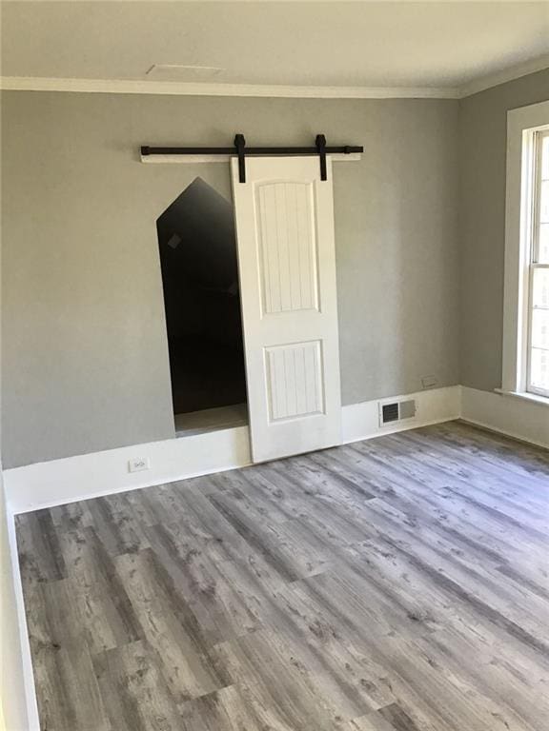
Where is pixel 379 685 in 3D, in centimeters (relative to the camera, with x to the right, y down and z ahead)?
(36, 110, 217)

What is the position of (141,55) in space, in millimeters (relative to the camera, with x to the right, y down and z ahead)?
(-670, -1564, 3180)

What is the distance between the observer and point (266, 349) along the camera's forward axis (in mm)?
4285

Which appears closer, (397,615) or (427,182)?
(397,615)

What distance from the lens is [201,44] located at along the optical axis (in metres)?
3.05

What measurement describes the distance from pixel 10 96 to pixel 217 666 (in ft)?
10.1

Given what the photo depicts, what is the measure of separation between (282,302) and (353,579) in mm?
2029

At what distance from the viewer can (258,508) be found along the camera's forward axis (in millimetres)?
3643

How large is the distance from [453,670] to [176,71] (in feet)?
10.6

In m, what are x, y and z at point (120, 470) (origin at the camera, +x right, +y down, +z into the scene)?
(-0.97, 0.67, 3.99)

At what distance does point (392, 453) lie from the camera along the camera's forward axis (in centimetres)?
442

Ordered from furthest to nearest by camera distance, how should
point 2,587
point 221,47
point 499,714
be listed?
point 221,47, point 499,714, point 2,587

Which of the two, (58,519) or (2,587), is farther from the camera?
(58,519)

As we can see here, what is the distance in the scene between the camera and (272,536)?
329 cm

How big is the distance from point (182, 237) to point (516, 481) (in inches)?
159

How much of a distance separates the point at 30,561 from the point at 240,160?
8.64 ft

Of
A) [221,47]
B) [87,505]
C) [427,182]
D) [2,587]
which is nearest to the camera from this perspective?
[2,587]

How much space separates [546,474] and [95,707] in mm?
2900

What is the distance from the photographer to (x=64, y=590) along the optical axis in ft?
9.42

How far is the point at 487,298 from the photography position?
15.3 feet

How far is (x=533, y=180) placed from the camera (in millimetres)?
4191

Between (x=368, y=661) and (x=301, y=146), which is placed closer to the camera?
(x=368, y=661)

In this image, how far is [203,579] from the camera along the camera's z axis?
2.91 metres
